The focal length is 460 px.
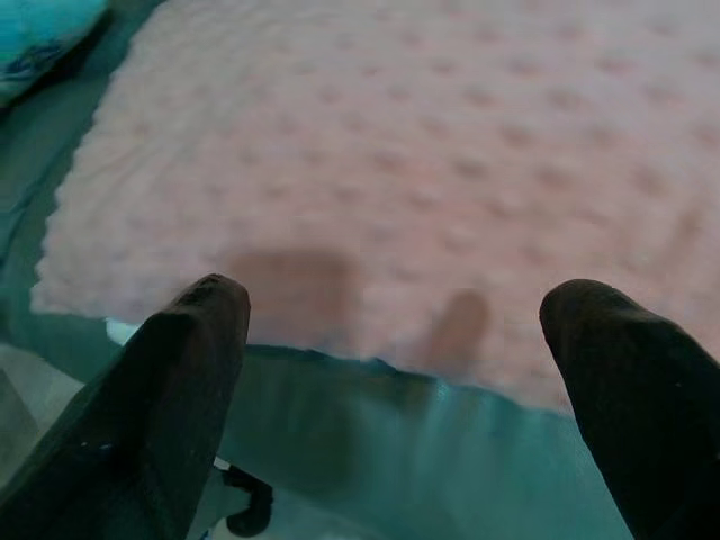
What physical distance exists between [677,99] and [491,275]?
3.04 inches

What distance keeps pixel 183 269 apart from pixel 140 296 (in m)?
0.024

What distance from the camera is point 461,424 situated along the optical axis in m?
0.171

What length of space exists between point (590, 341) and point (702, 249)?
71mm

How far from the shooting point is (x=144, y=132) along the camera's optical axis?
0.212 meters

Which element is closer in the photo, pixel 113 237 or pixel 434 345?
pixel 434 345

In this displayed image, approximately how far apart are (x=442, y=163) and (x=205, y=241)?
0.305 ft

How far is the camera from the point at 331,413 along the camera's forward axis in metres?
0.191

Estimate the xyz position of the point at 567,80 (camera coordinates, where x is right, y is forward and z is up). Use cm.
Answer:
(6.9, 15.3, 6.2)

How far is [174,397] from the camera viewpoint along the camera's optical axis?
6.5 cm

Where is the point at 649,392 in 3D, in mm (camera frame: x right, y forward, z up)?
(43, 68, -19)

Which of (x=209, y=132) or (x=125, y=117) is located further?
(x=125, y=117)

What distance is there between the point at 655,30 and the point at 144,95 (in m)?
0.217

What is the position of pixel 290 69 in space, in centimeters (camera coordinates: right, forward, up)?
(-2.9, 18.6, 8.0)

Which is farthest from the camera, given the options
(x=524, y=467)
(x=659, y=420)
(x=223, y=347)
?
(x=524, y=467)

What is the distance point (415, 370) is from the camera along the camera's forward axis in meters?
0.158

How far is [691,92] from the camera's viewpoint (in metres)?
0.137

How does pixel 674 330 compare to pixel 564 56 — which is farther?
pixel 564 56

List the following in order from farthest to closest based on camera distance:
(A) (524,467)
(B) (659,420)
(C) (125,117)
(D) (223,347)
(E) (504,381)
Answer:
(C) (125,117)
(A) (524,467)
(E) (504,381)
(D) (223,347)
(B) (659,420)

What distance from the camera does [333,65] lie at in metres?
0.180

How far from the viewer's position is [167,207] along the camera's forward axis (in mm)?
184

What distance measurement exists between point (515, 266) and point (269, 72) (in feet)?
0.417

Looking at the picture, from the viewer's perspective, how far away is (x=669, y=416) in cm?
6.4
